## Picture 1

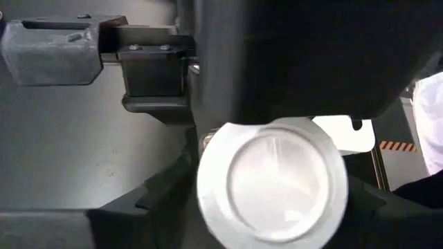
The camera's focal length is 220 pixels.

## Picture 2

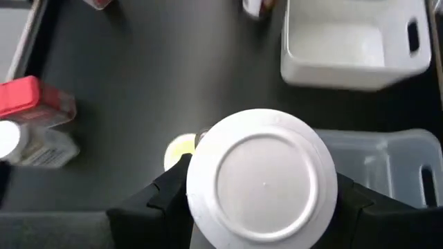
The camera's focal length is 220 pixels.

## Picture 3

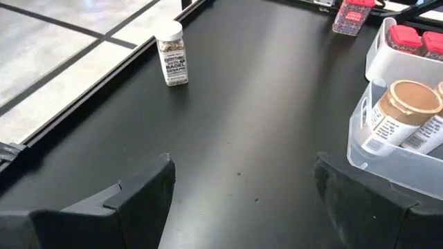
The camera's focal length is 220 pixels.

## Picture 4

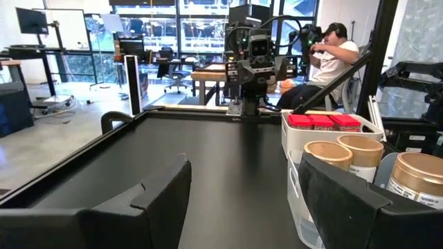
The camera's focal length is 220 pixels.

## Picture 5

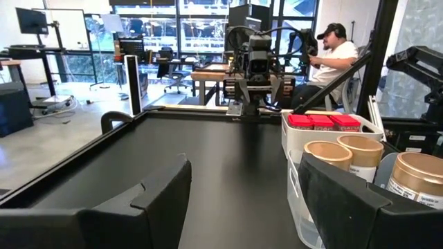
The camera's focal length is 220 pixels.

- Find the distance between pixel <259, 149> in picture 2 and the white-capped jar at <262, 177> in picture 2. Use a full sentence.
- The direct distance between pixel <259, 149> in picture 2 and the white-capped jar at <262, 177> in picture 2 works out to 0.8 cm.
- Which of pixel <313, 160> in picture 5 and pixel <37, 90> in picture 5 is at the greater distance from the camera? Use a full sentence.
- Of the two, pixel <313, 160> in picture 5 and pixel <37, 90> in picture 5, the farther is pixel <37, 90> in picture 5.
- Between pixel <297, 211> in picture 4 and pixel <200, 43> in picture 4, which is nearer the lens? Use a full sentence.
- Comparing pixel <200, 43> in picture 4 with pixel <297, 211> in picture 4, the nearer to the camera is pixel <297, 211> in picture 4.
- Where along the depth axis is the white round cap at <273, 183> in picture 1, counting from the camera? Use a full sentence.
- The range from the camera to the white round cap at <273, 183> in picture 1 is 6.4 cm.
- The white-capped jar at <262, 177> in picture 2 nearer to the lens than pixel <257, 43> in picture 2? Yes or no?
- Yes
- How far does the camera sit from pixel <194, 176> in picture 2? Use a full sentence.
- Pixel <194, 176> in picture 2 is at a depth of 7.2 cm.
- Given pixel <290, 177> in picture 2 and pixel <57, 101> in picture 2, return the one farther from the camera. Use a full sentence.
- Between pixel <57, 101> in picture 2 and pixel <290, 177> in picture 2, the one that lies farther from the camera is pixel <57, 101> in picture 2.
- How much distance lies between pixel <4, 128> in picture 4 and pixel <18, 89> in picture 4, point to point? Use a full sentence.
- A string stretched from pixel <4, 128> in picture 4 to pixel <18, 89> in picture 4 would measure 54.2 cm.
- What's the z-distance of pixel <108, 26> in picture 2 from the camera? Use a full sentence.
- In camera coordinates, pixel <108, 26> in picture 2 has a depth of 43.4 cm.
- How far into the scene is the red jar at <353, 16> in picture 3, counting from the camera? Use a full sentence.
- Seen from the camera, the red jar at <353, 16> in picture 3 lies at a depth of 54.4 cm.
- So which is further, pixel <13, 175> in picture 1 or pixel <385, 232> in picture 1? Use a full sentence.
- Between pixel <13, 175> in picture 1 and pixel <385, 232> in picture 1, the one lying at greater depth is pixel <13, 175> in picture 1.
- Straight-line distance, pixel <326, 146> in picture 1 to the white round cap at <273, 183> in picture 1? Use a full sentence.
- distance from pixel <326, 146> in picture 1 to the white round cap at <273, 183> in picture 1 is roughly 1.9 cm
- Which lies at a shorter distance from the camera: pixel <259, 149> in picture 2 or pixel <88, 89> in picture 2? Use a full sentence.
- When pixel <259, 149> in picture 2 and pixel <88, 89> in picture 2 are compared by distance to the camera, the closer is pixel <259, 149> in picture 2.
